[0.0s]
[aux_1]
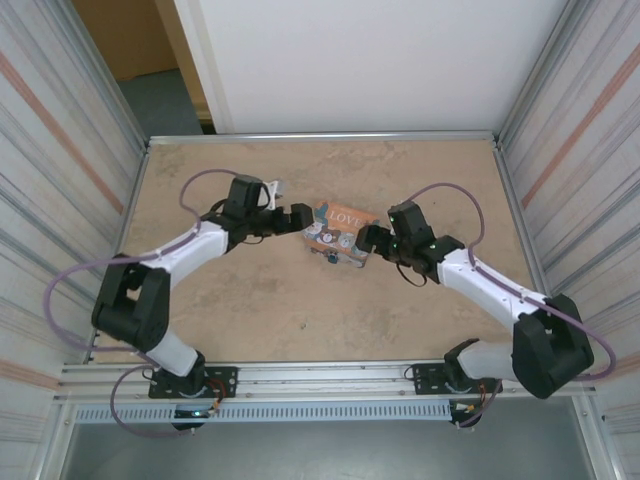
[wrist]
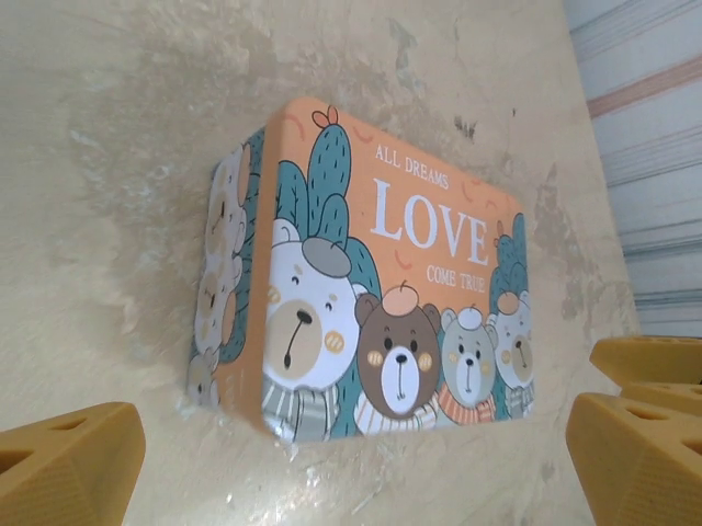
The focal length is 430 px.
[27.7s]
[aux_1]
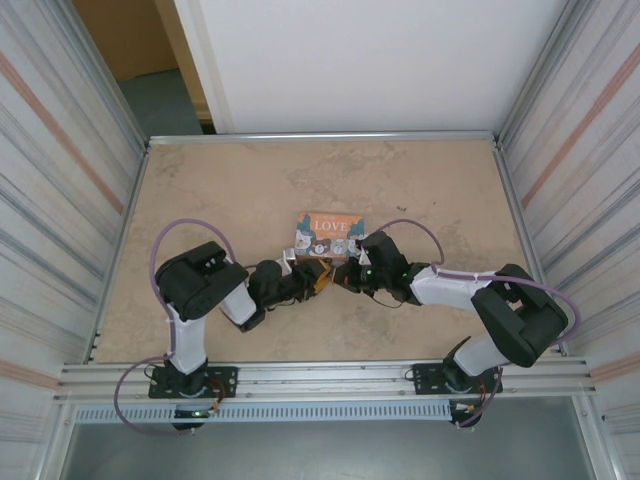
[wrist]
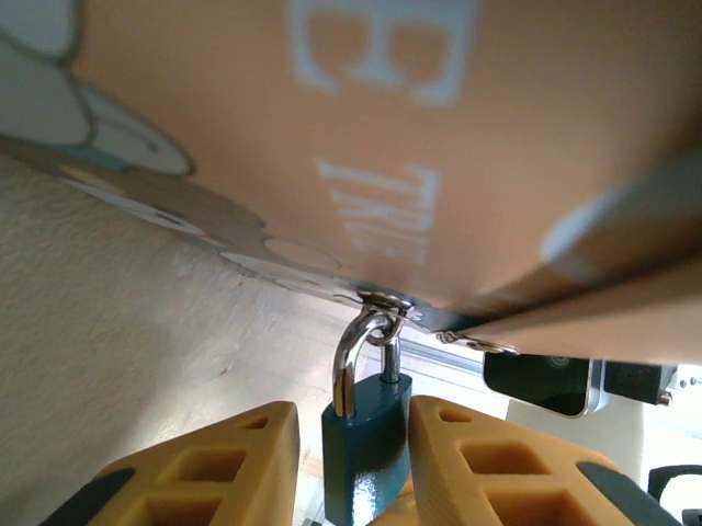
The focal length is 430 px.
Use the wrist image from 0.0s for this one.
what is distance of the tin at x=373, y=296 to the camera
approx. 17.3 cm

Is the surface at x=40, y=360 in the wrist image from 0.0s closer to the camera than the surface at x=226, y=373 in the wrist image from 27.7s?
no

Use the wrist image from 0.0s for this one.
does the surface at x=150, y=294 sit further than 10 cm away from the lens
yes

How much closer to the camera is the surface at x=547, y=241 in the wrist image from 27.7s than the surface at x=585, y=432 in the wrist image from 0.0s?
4.2 cm

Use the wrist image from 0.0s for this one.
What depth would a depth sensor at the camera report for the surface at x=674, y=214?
approx. 58.7 cm

